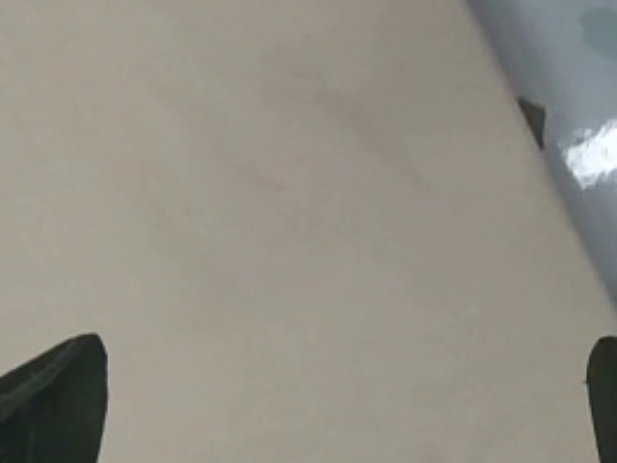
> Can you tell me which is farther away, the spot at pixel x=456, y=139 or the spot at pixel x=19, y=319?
Between the spot at pixel x=19, y=319 and the spot at pixel x=456, y=139, the one that lies farther from the camera is the spot at pixel x=19, y=319.
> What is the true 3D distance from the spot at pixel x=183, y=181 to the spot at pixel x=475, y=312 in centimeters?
The real-world distance between the spot at pixel x=183, y=181 and the spot at pixel x=475, y=312 is approximately 9.8 centimeters.
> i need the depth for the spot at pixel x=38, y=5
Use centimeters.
The distance from the camera to the spot at pixel x=38, y=5 comes out to 27.4 centimeters.
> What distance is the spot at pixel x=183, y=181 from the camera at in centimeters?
The spot at pixel x=183, y=181 appears at a camera distance of 28.6 centimeters.
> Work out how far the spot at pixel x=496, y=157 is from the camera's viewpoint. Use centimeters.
From the viewpoint of this photo, the spot at pixel x=496, y=157 is 25.2 centimeters away.
